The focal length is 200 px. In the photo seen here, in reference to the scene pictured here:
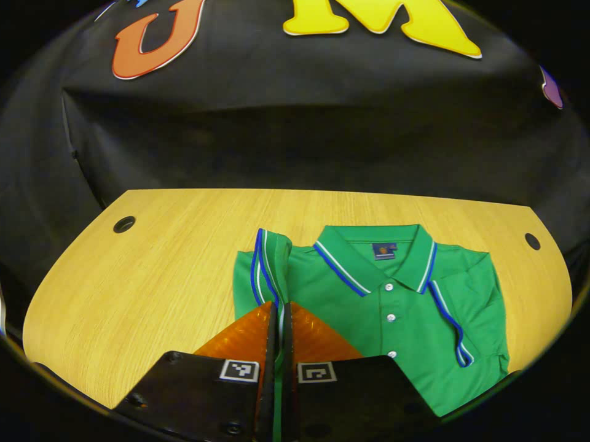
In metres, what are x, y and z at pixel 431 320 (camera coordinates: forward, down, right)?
(0.159, 0.129, 0.160)

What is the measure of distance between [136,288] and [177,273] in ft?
0.265

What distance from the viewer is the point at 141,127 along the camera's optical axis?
0.303 meters

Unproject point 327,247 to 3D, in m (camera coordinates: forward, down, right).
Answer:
(0.253, 0.040, 0.043)

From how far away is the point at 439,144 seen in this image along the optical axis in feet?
0.944

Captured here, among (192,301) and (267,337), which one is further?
(192,301)

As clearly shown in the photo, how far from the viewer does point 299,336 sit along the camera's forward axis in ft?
0.314

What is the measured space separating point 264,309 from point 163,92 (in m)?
0.453

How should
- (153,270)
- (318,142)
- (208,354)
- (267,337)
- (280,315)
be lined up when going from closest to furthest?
(208,354), (267,337), (280,315), (153,270), (318,142)

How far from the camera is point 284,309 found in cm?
12.7

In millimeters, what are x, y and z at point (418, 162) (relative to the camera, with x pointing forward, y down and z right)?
(326, -132, 249)

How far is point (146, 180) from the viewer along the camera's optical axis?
1.382ft

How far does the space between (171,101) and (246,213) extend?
31.1 cm

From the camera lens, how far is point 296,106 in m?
0.279

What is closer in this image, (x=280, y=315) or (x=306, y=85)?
(x=280, y=315)

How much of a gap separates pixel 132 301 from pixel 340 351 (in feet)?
0.943

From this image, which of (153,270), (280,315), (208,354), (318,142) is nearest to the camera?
(208,354)

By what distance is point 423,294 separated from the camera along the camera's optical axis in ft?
0.615

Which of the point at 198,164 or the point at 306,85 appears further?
the point at 198,164

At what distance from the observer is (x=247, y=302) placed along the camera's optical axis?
0.613ft

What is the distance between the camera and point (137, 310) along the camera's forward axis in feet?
0.589

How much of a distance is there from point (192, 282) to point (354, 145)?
14.30 inches

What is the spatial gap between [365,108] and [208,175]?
35.6 centimetres
